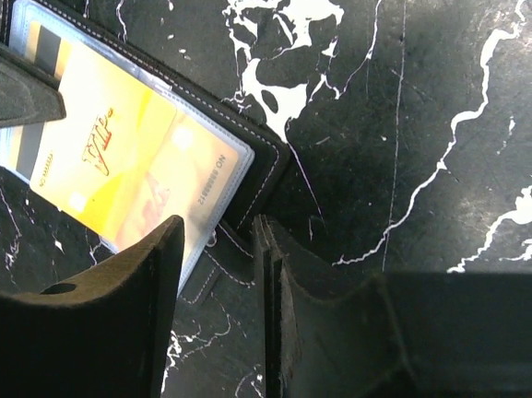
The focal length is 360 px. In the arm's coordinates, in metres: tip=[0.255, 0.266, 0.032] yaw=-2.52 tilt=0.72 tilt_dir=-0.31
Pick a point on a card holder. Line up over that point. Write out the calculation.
Card holder: at (272, 154)
Where the gripper would land: (234, 208)
Offset right in the picture ~ 0.017 m
Offset up in the picture ~ 0.027 m
Picture right, in the arm's axes = (cos(yaw), sin(yaw)) = (cos(-2.52), sin(-2.52)) = (-0.813, -0.582)
Picture up, in the arm's axes = (-sin(yaw), cos(yaw)) = (0.582, -0.813)
Move = offset right * picture right + offset up * picture up = 0.017 * (-0.813, -0.582) + 0.027 * (0.582, -0.813) = (0.002, -0.032) m
Target = tip + move = (0.255, 0.266) + (0.002, -0.032) = (0.257, 0.234) m
Distance to move = sqrt(0.002**2 + (-0.032)**2) = 0.032 m
Lined up to begin with (within 0.02 m)? 0.032 >= 0.02, so no
